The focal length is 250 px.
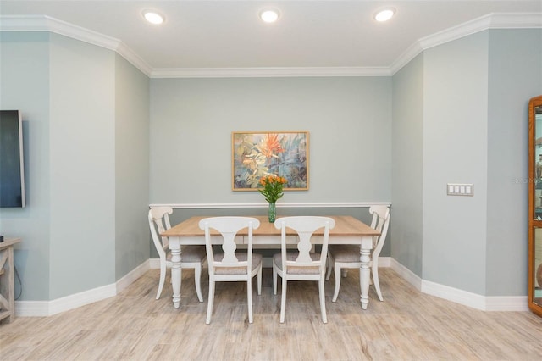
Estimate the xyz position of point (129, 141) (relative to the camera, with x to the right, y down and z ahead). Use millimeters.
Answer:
(-1706, -477, 3055)

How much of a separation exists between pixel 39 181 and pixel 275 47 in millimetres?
2758

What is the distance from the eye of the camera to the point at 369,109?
11.6ft

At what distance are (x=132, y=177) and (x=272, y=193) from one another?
174 cm

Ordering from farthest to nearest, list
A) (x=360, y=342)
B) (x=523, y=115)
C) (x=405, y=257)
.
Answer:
(x=405, y=257) > (x=523, y=115) > (x=360, y=342)

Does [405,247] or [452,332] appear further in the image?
[405,247]

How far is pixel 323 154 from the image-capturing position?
3547 mm

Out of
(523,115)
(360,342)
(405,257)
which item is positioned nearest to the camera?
(360,342)

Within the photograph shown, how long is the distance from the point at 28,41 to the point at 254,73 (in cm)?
235

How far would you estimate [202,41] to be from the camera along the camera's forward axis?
277 centimetres

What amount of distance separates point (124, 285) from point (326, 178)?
9.31 ft

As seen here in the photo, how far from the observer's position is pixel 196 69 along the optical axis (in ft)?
11.4

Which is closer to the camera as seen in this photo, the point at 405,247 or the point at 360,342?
the point at 360,342

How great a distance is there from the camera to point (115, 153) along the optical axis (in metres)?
2.76

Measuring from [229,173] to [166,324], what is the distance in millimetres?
1931

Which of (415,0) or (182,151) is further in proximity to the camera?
(182,151)

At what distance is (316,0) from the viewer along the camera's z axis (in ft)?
7.07

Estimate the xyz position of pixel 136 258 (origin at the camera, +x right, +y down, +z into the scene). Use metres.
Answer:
(-1.71, 1.00, 3.22)

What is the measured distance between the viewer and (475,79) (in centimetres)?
247

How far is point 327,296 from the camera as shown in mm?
2703

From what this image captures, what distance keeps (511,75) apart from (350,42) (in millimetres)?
1553

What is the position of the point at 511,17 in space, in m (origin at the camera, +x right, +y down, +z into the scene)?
(2.24, -1.52, 2.35)

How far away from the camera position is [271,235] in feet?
7.89
